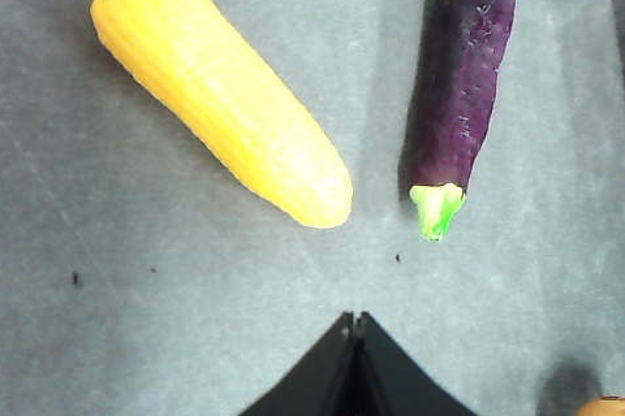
> Tell me if the yellow corn cob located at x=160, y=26 is further right than the fingers.
no
> Depth of the eggplant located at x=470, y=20 from the viewer in cm? Reply in plain English.
The eggplant has a depth from the camera of 31.0 cm.
> Measured only along the gripper's pointing direction, how far away from the fingertips is the yellow corn cob in cm? Reply in plain English.
The remaining forward travel before the fingers are even with the yellow corn cob is 11.9 cm.
